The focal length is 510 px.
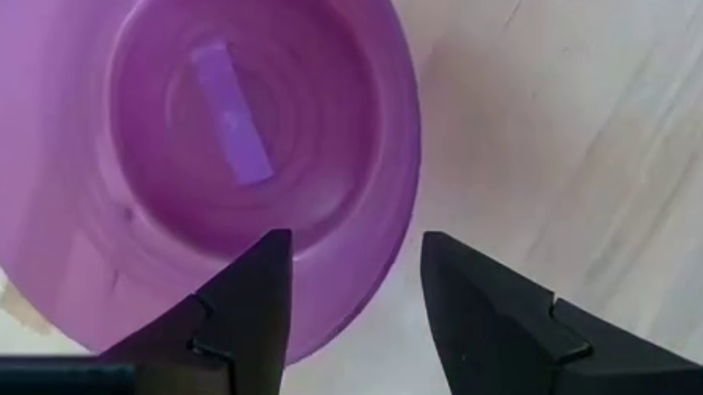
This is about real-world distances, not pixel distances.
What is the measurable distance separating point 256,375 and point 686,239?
11.6 cm

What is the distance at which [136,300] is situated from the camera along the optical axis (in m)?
0.159

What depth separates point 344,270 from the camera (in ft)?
0.493

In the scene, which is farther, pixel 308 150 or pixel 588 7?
pixel 308 150

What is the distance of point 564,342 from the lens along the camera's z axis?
6.4 cm

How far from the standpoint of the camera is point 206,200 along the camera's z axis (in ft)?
0.515

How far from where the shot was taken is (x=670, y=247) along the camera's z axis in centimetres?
13.4

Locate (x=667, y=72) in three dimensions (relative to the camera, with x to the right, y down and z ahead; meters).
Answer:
(0.076, -0.030, 0.125)

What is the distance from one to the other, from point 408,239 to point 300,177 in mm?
37

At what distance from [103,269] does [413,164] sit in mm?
105

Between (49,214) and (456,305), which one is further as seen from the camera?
(49,214)

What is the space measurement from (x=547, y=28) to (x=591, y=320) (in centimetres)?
8.5

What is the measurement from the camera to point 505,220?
14.3 cm

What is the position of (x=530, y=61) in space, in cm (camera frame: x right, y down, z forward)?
(4.6, -3.5, 13.2)

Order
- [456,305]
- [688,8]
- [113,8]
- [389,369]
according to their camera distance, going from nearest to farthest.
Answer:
[456,305] → [688,8] → [113,8] → [389,369]

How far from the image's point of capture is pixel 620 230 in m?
0.136

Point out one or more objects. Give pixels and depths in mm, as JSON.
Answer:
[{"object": "purple bowl", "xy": [178, 124], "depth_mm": 152}]

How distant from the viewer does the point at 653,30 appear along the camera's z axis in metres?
0.123
